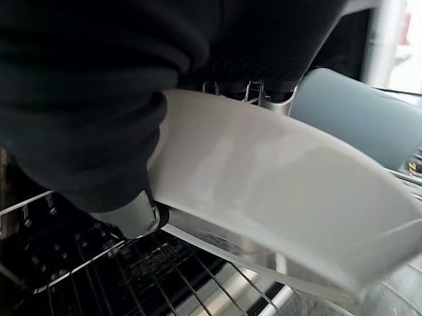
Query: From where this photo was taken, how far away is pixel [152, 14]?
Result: 44 millimeters
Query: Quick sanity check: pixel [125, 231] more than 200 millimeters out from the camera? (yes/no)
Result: No
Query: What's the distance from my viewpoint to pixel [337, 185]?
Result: 84 millimeters
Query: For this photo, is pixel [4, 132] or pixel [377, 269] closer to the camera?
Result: Pixel [4, 132]
